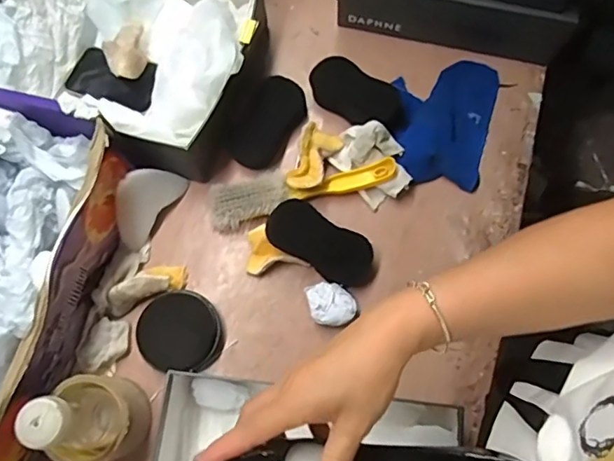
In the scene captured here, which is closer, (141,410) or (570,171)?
(141,410)

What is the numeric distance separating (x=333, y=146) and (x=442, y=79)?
0.176 metres

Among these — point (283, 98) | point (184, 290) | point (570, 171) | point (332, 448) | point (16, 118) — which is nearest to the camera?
point (332, 448)

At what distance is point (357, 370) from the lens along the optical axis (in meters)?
0.354

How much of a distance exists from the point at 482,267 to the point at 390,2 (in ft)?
1.447

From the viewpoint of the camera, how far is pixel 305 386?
0.360m

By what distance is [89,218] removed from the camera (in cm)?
57.7

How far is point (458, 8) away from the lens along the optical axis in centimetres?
65.9

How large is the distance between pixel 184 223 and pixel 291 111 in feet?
0.654

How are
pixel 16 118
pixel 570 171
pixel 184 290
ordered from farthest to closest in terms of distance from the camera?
pixel 570 171, pixel 184 290, pixel 16 118

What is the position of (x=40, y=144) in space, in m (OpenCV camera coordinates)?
(-0.284, -0.092, 0.583)

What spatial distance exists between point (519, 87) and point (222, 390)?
21.12 inches

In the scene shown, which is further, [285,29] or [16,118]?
[285,29]

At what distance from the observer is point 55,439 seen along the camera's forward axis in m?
0.451

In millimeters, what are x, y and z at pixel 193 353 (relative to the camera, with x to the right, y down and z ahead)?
(-128, 139, 617)

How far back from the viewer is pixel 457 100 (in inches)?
27.91

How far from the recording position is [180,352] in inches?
24.10

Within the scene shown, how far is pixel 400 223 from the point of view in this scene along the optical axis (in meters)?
0.665

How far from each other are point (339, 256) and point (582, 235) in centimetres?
31.4

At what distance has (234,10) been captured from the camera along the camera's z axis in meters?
0.709

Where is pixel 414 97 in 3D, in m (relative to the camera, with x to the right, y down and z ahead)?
(0.142, -0.176, 0.712)

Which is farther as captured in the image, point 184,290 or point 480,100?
point 480,100

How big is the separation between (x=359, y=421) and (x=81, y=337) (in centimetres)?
38.4
